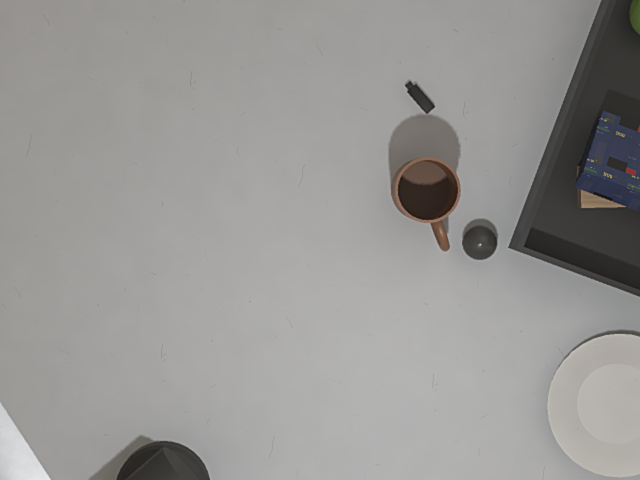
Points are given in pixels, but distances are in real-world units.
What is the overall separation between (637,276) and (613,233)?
0.056m

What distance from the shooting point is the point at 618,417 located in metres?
1.956

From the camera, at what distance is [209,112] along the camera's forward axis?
1.948 metres

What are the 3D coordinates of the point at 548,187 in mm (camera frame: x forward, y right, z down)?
(1948, 261, -60)

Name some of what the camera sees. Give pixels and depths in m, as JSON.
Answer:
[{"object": "mug", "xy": [427, 193], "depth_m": 1.947}, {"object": "ball", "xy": [479, 242], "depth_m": 1.913}]

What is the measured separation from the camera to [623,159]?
1865 millimetres

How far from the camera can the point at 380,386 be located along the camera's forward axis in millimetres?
1959

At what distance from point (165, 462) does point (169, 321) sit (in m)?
0.186

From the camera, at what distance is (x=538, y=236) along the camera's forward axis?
1.950 meters

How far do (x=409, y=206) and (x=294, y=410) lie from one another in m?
0.269

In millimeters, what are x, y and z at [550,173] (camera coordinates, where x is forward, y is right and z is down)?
(1875, 253, -73)

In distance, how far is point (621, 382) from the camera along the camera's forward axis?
1.955m

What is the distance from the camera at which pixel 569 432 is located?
6.391 ft

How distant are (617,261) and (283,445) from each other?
1.433 feet

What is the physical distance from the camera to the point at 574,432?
1950 millimetres
